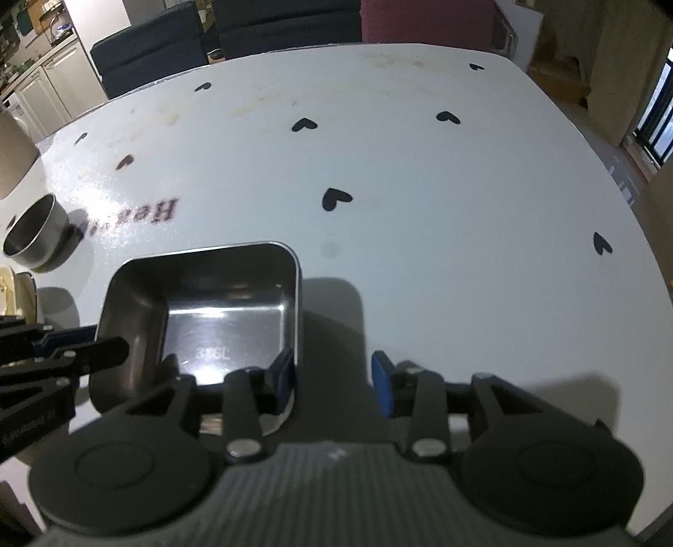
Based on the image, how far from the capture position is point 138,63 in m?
0.584

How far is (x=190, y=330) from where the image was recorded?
0.587 ft

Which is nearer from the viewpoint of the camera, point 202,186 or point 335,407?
point 335,407

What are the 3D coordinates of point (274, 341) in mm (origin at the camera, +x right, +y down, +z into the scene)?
(-36, 30, 174)

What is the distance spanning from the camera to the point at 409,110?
0.996ft

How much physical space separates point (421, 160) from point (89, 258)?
33.9 cm

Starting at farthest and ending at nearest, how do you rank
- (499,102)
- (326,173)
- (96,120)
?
(96,120) > (499,102) > (326,173)

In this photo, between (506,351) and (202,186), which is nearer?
(506,351)

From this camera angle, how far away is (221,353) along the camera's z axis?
0.173 metres

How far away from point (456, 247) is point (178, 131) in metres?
0.346

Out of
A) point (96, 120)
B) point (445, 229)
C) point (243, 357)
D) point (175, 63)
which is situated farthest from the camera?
point (175, 63)

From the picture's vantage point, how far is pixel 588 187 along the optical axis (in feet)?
0.814

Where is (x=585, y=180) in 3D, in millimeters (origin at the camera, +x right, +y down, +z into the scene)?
(279, -121, 253)

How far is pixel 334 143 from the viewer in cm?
28.0

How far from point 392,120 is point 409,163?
0.074 metres

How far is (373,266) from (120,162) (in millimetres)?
348

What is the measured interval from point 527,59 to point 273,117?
2195 mm

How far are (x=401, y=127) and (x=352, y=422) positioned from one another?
27.7 cm

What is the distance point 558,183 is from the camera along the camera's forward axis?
25.0cm

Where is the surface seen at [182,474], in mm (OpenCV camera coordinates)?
(-30, 36, 46)

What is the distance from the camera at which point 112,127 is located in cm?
35.5

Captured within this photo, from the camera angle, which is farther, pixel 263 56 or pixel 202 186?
pixel 263 56

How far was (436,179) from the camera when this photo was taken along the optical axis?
0.830ft
